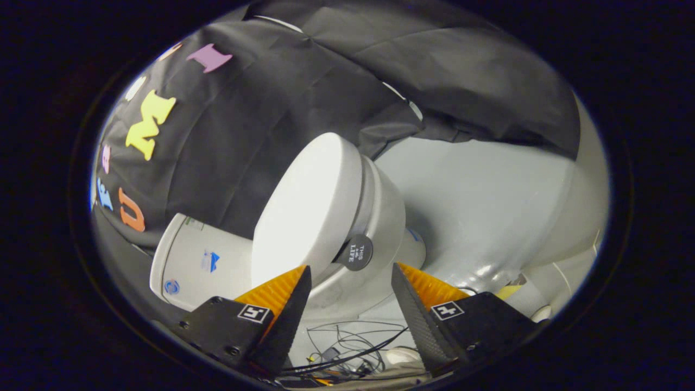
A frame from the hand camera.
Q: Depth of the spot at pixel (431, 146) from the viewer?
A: 66.2 cm.
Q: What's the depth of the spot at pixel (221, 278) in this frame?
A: 33.0 cm.
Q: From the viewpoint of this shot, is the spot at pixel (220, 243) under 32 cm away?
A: No.
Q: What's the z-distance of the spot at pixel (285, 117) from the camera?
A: 75.0 cm.
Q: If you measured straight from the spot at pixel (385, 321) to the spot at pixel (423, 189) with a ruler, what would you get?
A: 52.7 cm.
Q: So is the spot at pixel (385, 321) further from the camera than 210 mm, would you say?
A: Yes.
